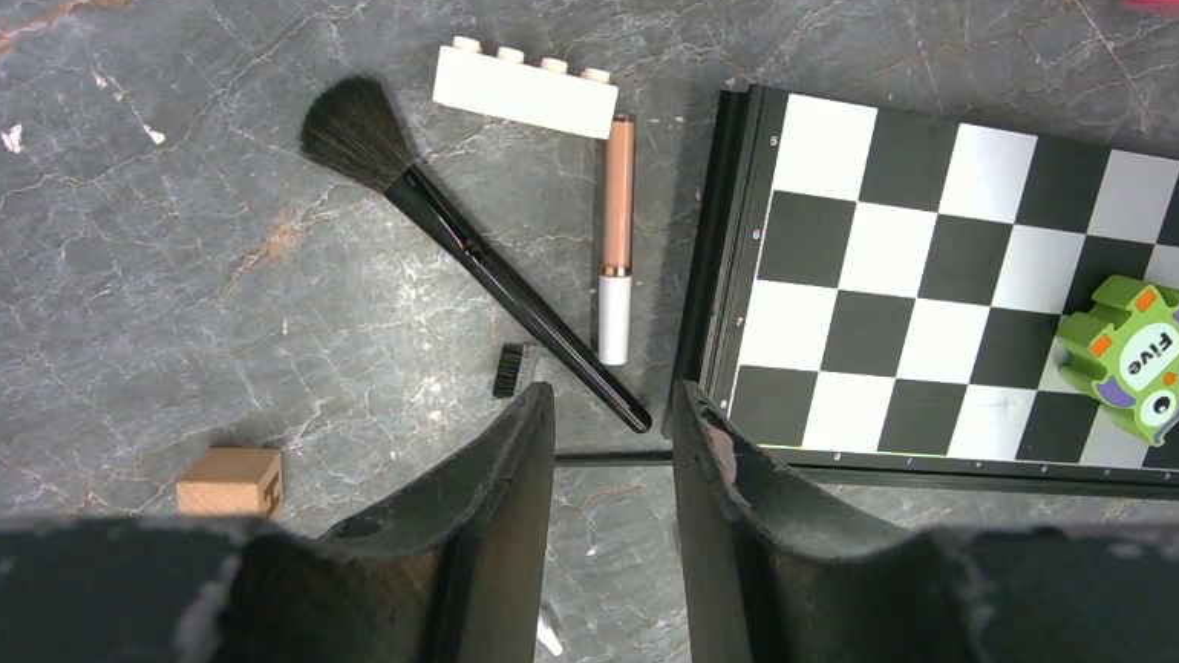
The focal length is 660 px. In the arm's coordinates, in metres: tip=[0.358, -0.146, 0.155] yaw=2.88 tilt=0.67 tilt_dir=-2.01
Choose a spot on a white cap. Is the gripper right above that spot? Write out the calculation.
White cap: pixel (616, 287)
Going straight down, the gripper lands at: (568, 283)
Gap right in the picture ≈ 0.020 m
Gap up in the picture ≈ 0.000 m
Picture right, in the arm's axes = (cos(yaw), sin(yaw)) = (cos(2.88), sin(2.88)) = (-0.966, 0.259)
Picture up, in the arm's axes = (-sin(yaw), cos(yaw)) = (-0.259, -0.966)
Move = gap right × picture right + gap up × picture up = 0.020 × (-0.966, 0.259) + 0.000 × (-0.259, -0.966) = (-0.019, 0.005) m
Goal = tip + move = (0.358, -0.146) + (-0.019, 0.005) = (0.339, -0.141) m
Distance to move = √((-0.019)² + 0.005²) = 0.01965 m
Lined up (within 0.02 m)? 0.01965 < 0.02, so yes
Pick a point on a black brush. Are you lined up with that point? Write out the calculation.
Black brush: pixel (349, 138)
Going straight down, the gripper lands at: (568, 283)
Gap right in the picture ≈ -0.080 m
Gap up in the picture ≈ 0.060 m
Picture right, in the arm's axes = (cos(yaw), sin(yaw)) = (cos(2.88), sin(2.88)) = (-0.966, 0.259)
Picture up, in the arm's axes = (-sin(yaw), cos(yaw)) = (-0.259, -0.966)
Move = gap right × picture right + gap up × picture up = -0.080 × (-0.966, 0.259) + 0.060 × (-0.259, -0.966) = (0.062, -0.079) m
Goal = tip + move = (0.358, -0.146) + (0.062, -0.079) = (0.420, -0.225) m
Distance to move = √(0.062² + (-0.079)²) = 0.100 m
Lined up (within 0.02 m)? 0.100 ≥ 0.02, so no
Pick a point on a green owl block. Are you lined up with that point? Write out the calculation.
Green owl block: pixel (1147, 365)
Going straight down, the gripper lands at: (568, 283)
Gap right in the picture ≈ 0.241 m
Gap up in the picture ≈ -0.034 m
Picture right, in the arm's axes = (cos(yaw), sin(yaw)) = (cos(2.88), sin(2.88)) = (-0.966, 0.259)
Picture up, in the arm's axes = (-sin(yaw), cos(yaw)) = (-0.259, -0.966)
Move = gap right × picture right + gap up × picture up = 0.241 × (-0.966, 0.259) + (-0.034) × (-0.259, -0.966) = (-0.224, 0.095) m
Goal = tip + move = (0.358, -0.146) + (-0.224, 0.095) = (0.134, -0.051) m
Distance to move = √((-0.224)² + 0.095²) = 0.243 m
Lined up (within 0.02 m)? 0.243 ≥ 0.02, so no
